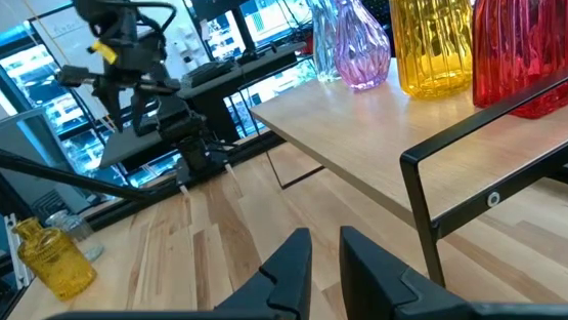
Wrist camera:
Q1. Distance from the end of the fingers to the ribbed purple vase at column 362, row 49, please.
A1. ~297 mm

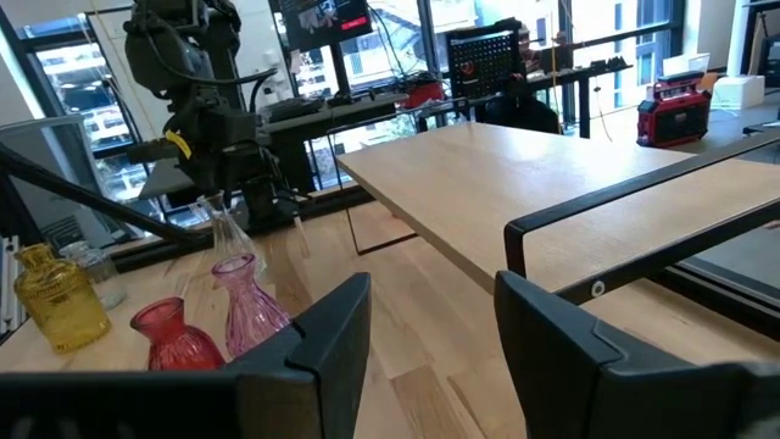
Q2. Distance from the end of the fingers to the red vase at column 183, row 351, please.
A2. ~264 mm

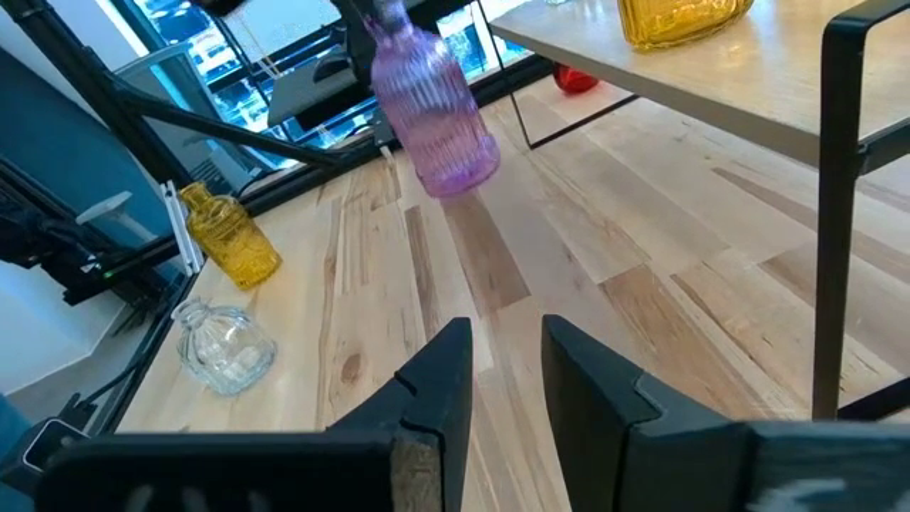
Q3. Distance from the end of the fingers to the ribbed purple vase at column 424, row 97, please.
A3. ~237 mm

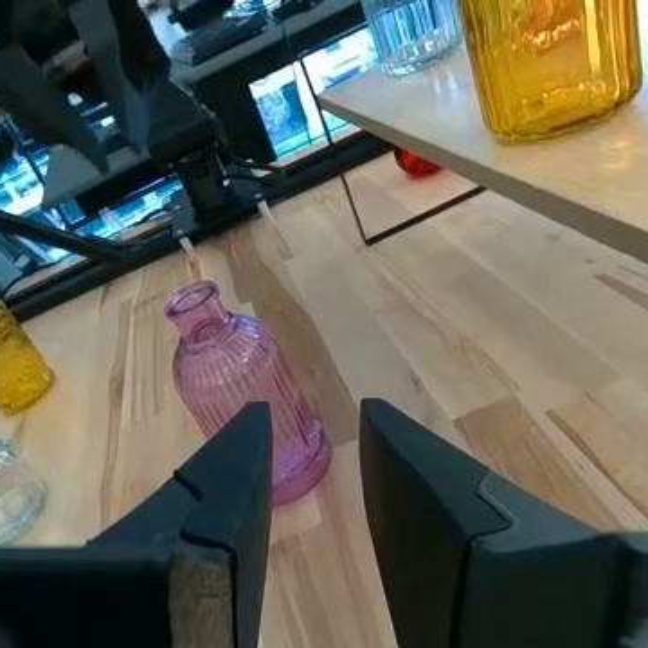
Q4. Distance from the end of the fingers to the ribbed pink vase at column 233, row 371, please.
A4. ~183 mm

